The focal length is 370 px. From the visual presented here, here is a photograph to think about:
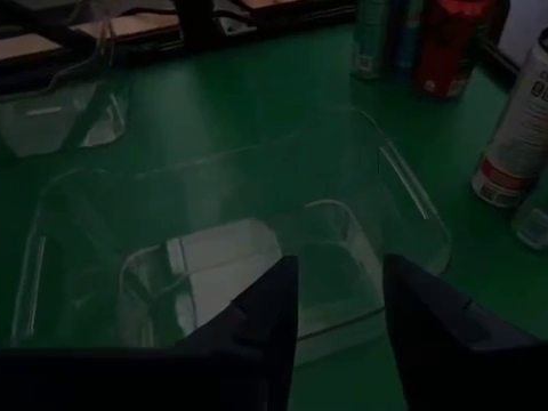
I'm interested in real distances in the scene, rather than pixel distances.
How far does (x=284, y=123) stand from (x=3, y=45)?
521 millimetres

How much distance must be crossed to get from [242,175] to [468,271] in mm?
222

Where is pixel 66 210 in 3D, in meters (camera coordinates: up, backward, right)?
(-0.004, -0.291, -0.158)

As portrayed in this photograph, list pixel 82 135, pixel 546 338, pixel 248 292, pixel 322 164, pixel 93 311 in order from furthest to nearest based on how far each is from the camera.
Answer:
pixel 82 135
pixel 322 164
pixel 93 311
pixel 546 338
pixel 248 292

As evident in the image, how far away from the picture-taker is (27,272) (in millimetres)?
240

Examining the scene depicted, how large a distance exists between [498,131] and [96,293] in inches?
14.96

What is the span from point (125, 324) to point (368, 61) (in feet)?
1.342

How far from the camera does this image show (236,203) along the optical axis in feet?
1.264

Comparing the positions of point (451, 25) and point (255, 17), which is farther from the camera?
point (255, 17)

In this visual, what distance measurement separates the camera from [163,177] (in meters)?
0.326

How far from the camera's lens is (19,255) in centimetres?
37.5

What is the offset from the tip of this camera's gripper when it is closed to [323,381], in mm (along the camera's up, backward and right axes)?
(-112, -165, 20)

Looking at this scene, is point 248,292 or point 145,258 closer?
point 248,292

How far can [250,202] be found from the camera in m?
0.387

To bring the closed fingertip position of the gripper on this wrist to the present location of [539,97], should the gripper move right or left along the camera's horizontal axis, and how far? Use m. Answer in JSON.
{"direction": "right", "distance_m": 0.176}

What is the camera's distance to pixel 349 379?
0.891ft

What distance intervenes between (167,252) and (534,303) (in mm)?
325

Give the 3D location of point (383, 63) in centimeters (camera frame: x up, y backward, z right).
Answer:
(18.6, -47.8, 14.3)

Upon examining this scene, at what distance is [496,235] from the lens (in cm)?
33.3

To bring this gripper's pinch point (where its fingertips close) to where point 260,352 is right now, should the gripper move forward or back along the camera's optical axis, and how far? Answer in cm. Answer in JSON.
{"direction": "back", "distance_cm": 5.1}

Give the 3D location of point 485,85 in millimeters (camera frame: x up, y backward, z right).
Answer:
(160, -473, 280)

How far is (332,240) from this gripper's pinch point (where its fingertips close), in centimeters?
24.4

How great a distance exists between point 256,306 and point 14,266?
0.385 m

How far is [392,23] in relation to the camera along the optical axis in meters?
0.440

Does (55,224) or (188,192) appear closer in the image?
(55,224)

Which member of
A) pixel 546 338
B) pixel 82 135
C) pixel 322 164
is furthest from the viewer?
pixel 82 135

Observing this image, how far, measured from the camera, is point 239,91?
1.673ft
